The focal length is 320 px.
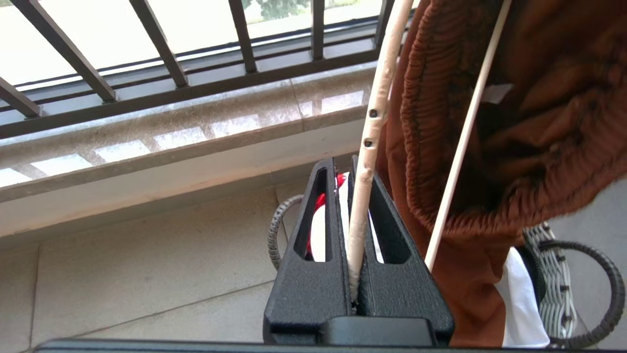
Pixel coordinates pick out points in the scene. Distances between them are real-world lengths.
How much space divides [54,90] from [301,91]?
1.453ft

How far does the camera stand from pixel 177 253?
780 millimetres

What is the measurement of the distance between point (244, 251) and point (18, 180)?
45.2 cm

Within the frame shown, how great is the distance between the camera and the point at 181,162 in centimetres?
64.2

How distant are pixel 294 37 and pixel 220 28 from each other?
14.1cm

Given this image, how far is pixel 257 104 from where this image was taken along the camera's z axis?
2.057 feet

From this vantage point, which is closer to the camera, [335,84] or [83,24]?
[83,24]

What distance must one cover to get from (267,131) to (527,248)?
473mm

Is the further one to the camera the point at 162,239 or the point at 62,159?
the point at 162,239

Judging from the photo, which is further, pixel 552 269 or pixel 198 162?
pixel 198 162

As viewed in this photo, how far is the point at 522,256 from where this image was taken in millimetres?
441

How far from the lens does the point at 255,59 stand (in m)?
0.592

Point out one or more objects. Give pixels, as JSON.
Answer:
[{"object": "hanger", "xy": [374, 117]}]

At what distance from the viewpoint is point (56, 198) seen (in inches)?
25.59

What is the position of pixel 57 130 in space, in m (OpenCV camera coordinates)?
(-0.478, -0.097, 0.593)

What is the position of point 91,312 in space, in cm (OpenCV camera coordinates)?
(-50.5, 29.8, 72.6)

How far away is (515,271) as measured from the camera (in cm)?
41.3

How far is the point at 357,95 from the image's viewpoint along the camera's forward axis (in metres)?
0.639
